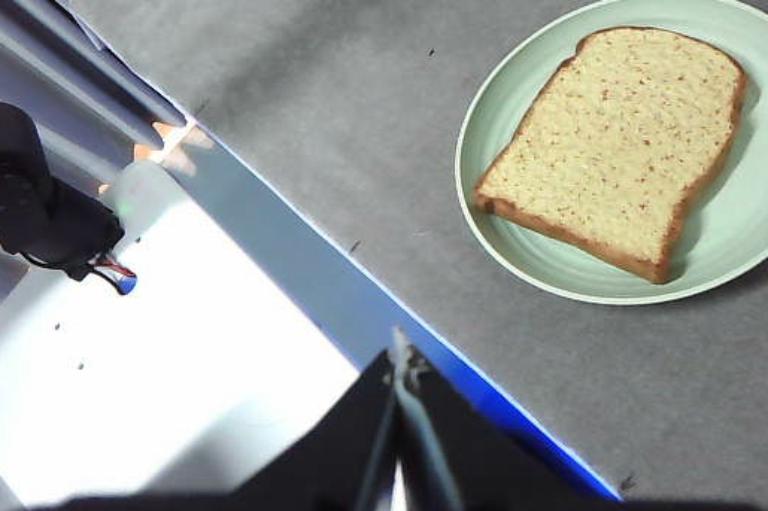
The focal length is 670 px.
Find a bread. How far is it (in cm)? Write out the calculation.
Location: (625, 133)
Opposite edges: (535, 98), (709, 181)
Span in the image = √((709 - 535)² + (181 - 98)²) = 193 px
True span ≈ 11.0 cm
Distance from the camera = focal length × true span / span in the image = 670 × 11.0 / 193 = 38.2 cm
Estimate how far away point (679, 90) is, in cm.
37.7
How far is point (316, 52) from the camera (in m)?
0.535
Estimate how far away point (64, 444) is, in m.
0.469
